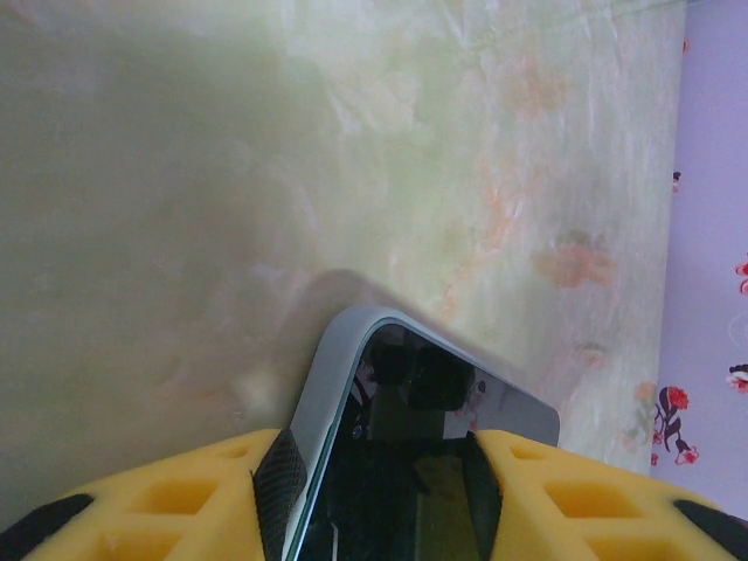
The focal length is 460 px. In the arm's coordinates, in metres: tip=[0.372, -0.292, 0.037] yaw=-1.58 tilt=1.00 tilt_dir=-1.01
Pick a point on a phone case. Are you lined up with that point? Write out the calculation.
Phone case: at (330, 379)
Going straight down, the gripper lands at: (341, 413)
Gap right in the image ≈ -0.001 m
Gap up in the image ≈ 0.007 m
Image right, in the arm's axes = (cos(yaw), sin(yaw)) = (cos(-1.58), sin(-1.58)) = (-0.009, -1.000)
Image up, in the arm's axes = (-sin(yaw), cos(yaw)) = (1.000, -0.009)
Move = gap right × image right + gap up × image up = -0.001 × (-0.009, -1.000) + 0.007 × (1.000, -0.009) = (0.007, 0.001) m
New position = tip + move = (0.372, -0.292) + (0.007, 0.001) = (0.379, -0.291) m
Distance to move = √(0.007² + 0.001²) = 0.007 m
Lined up (within 0.02 m)? 0.007 < 0.02, so yes
